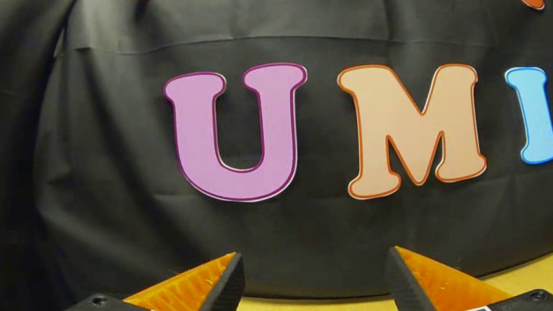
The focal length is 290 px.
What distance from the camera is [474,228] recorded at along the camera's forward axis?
522 mm

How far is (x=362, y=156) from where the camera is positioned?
556 millimetres

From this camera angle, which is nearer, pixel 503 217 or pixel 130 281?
pixel 503 217

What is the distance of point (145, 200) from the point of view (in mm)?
612

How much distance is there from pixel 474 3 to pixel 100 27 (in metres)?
1.00

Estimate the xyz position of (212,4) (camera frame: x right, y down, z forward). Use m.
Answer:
(-0.170, -0.413, 0.593)

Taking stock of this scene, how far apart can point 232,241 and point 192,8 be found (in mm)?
642

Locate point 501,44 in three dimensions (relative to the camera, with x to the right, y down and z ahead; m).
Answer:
(0.562, -0.308, 0.490)

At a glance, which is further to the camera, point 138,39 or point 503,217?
point 138,39

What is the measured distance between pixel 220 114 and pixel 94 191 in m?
0.39

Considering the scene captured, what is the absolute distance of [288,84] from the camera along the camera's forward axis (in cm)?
56.3

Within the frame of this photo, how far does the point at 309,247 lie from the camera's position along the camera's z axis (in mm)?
588

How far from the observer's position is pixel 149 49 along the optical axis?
0.60 meters

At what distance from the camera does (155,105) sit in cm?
60.3

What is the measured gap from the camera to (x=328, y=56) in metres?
0.56

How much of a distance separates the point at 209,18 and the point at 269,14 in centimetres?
14.8

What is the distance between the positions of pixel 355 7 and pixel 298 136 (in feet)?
1.20

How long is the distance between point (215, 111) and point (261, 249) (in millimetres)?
358

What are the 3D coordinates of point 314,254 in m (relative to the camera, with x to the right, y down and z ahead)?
(0.077, 0.250, 0.587)

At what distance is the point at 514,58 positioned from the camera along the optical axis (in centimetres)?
48.6
